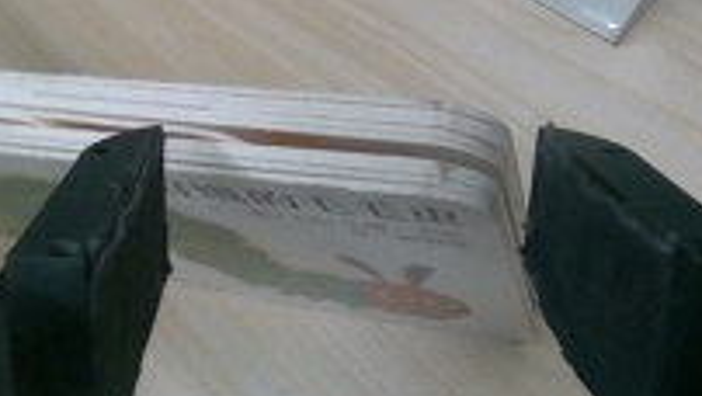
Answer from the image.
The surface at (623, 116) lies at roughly 22.9 cm from the camera.
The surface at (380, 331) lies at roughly 22.7 cm from the camera.
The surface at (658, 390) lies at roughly 7.7 cm from the camera.
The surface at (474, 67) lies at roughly 24.8 cm from the camera.
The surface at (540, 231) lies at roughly 10.1 cm from the camera.
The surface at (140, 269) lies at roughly 8.4 cm from the camera.
